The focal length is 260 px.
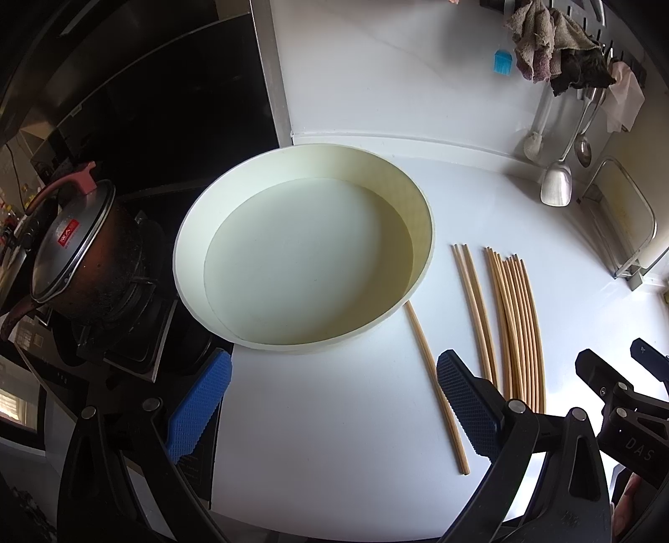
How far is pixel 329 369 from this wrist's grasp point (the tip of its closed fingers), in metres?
0.133

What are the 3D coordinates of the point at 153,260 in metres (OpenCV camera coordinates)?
(-0.239, -0.025, 0.277)

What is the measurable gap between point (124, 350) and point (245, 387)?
20.0cm

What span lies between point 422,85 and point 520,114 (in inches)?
7.78

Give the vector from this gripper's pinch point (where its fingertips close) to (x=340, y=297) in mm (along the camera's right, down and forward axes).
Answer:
(6, -16, 133)

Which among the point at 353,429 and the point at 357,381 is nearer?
the point at 353,429

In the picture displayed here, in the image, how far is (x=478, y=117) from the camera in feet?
1.111

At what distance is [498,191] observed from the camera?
0.382m

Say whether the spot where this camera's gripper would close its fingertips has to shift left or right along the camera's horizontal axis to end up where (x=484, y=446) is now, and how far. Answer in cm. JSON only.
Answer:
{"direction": "right", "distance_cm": 4.8}

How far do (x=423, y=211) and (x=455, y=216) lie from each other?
0.125 m

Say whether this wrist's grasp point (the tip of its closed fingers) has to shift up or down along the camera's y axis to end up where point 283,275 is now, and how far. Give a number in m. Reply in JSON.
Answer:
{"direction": "up", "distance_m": 0.039}

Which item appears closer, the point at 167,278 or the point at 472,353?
the point at 472,353

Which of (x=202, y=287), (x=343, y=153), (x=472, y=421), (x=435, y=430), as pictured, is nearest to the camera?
(x=472, y=421)

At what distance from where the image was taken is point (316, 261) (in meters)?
0.289

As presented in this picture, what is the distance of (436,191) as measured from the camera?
380mm

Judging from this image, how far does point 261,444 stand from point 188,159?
0.470 metres

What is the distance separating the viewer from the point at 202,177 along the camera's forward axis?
16.58 inches

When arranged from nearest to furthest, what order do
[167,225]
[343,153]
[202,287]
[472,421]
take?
[472,421], [202,287], [343,153], [167,225]

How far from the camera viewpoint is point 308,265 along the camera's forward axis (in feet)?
0.941

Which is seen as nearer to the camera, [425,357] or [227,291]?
[425,357]

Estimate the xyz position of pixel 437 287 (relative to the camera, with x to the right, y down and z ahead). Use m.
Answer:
(0.123, 0.011, 0.291)

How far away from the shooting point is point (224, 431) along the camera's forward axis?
21.7 cm

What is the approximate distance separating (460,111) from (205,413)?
50.8 cm

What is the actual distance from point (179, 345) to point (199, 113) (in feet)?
1.145

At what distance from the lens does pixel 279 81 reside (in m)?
0.318

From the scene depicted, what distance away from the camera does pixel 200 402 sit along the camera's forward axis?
0.075m

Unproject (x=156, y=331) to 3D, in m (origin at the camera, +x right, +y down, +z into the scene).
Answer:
(-0.234, 0.069, 0.274)
